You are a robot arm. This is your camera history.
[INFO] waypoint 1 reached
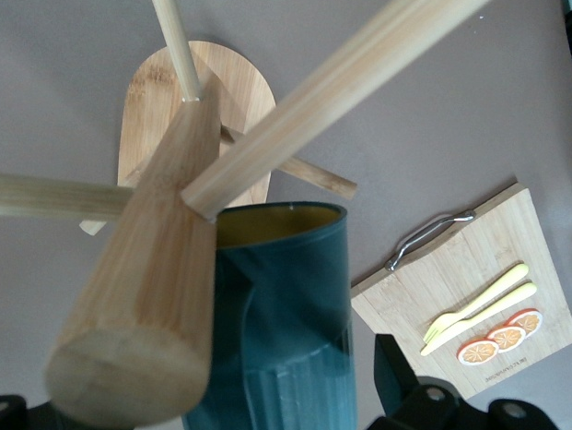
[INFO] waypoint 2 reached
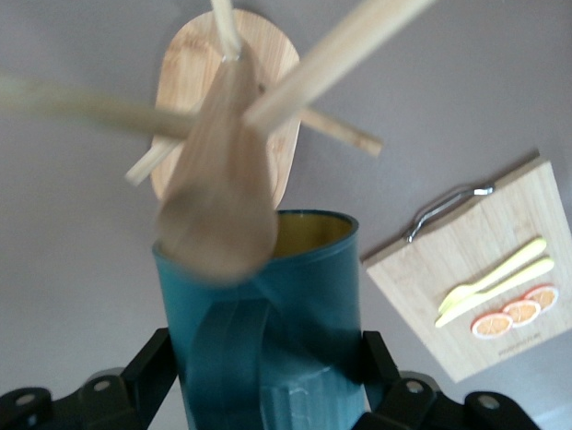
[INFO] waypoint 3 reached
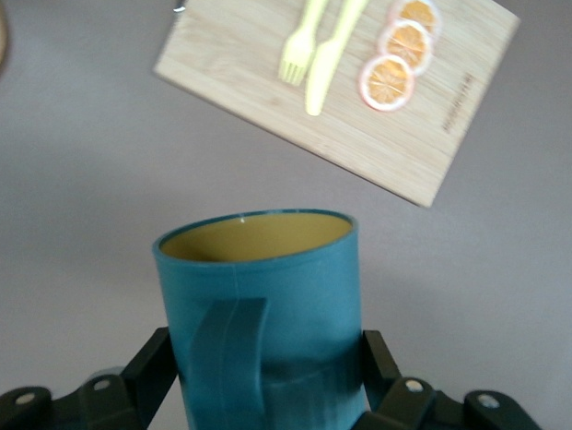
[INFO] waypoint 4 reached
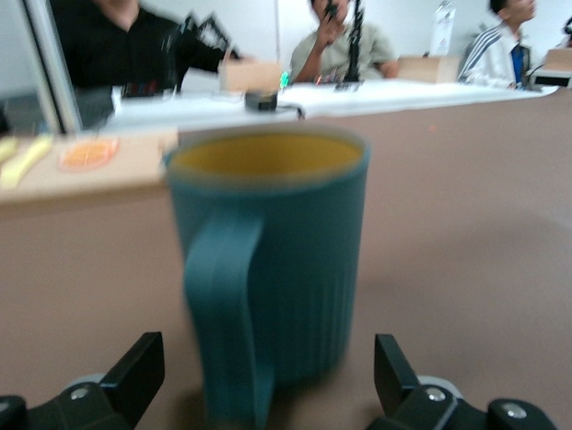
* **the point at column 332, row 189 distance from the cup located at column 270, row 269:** 3.5cm
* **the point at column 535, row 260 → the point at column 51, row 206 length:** 39.4cm
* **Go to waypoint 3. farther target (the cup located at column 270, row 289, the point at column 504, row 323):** The point at column 504, row 323
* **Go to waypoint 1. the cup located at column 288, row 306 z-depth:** 9.8cm
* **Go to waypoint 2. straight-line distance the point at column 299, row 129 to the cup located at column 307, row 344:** 28.3cm
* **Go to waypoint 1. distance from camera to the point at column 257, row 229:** 16.1cm
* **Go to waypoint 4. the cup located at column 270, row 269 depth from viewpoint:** 12.5cm
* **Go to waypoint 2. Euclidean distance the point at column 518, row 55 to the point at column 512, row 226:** 19.8cm
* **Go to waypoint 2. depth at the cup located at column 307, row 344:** 10.6cm
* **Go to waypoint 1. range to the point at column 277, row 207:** 16.5cm
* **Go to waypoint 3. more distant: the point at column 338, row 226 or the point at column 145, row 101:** The point at column 145, row 101
